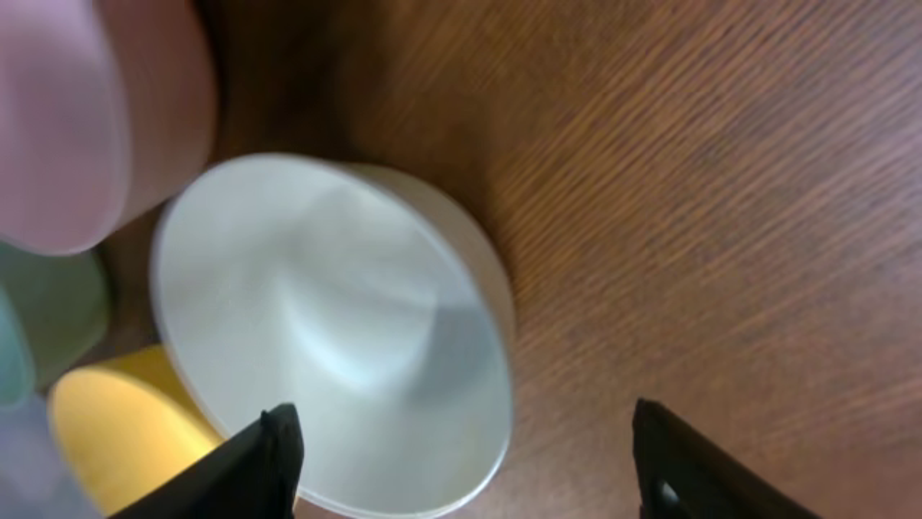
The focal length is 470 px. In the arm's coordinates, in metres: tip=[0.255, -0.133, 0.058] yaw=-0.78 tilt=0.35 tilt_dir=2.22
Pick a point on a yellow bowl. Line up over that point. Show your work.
Yellow bowl: pixel (133, 431)
Where the gripper would land: (529, 289)
Error right in the picture ≈ -0.196 m
Error up in the picture ≈ -0.105 m
Picture right, in the arm's axes = (cos(yaw), sin(yaw)) = (cos(-0.78), sin(-0.78)) = (0.711, -0.703)
Picture up, in the arm's axes = (-sin(yaw), cos(yaw)) = (0.703, 0.711)
Move = error right · picture right + error up · picture up = -0.196 · (0.711, -0.703) + (-0.105) · (0.703, 0.711) = (-0.213, 0.063) m
New position = tip + move = (0.255, -0.133) + (-0.213, 0.063) = (0.042, -0.070) m
Distance to move = √((-0.213)² + 0.063²) = 0.222 m
Lined up already (within 0.02 m)? 0.222 ≥ 0.02, so no
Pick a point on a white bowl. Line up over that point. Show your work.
White bowl: pixel (332, 290)
Where the gripper would land: (529, 289)
Error right in the picture ≈ -0.073 m
Error up in the picture ≈ -0.009 m
Picture right, in the arm's axes = (cos(yaw), sin(yaw)) = (cos(-0.78), sin(-0.78)) = (0.711, -0.703)
Picture up, in the arm's axes = (-sin(yaw), cos(yaw)) = (0.703, 0.711)
Move = error right · picture right + error up · picture up = -0.073 · (0.711, -0.703) + (-0.009) · (0.703, 0.711) = (-0.058, 0.045) m
New position = tip + move = (0.255, -0.133) + (-0.058, 0.045) = (0.197, -0.088) m
Distance to move = √((-0.058)² + 0.045²) = 0.073 m
Lined up already (within 0.02 m)? 0.073 ≥ 0.02, so no
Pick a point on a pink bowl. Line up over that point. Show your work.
Pink bowl: pixel (120, 72)
Where the gripper would land: (529, 289)
Error right in the picture ≈ -0.106 m
Error up in the picture ≈ 0.067 m
Picture right, in the arm's axes = (cos(yaw), sin(yaw)) = (cos(-0.78), sin(-0.78)) = (0.711, -0.703)
Picture up, in the arm's axes = (-sin(yaw), cos(yaw)) = (0.703, 0.711)
Move = error right · picture right + error up · picture up = -0.106 · (0.711, -0.703) + 0.067 · (0.703, 0.711) = (-0.028, 0.122) m
New position = tip + move = (0.255, -0.133) + (-0.028, 0.122) = (0.227, -0.011) m
Distance to move = √((-0.028)² + 0.122²) = 0.125 m
Lined up already (within 0.02 m)? 0.125 ≥ 0.02, so no
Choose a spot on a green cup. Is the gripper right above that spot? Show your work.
Green cup: pixel (52, 287)
Where the gripper would land: (529, 289)
Error right in the picture ≈ -0.211 m
Error up in the picture ≈ -0.023 m
Picture right, in the arm's axes = (cos(yaw), sin(yaw)) = (cos(-0.78), sin(-0.78)) = (0.711, -0.703)
Picture up, in the arm's axes = (-sin(yaw), cos(yaw)) = (0.703, 0.711)
Move = error right · picture right + error up · picture up = -0.211 · (0.711, -0.703) + (-0.023) · (0.703, 0.711) = (-0.166, 0.132) m
New position = tip + move = (0.255, -0.133) + (-0.166, 0.132) = (0.089, -0.001) m
Distance to move = √((-0.166)² + 0.132²) = 0.212 m
Lined up (within 0.02 m)? 0.212 ≥ 0.02, so no
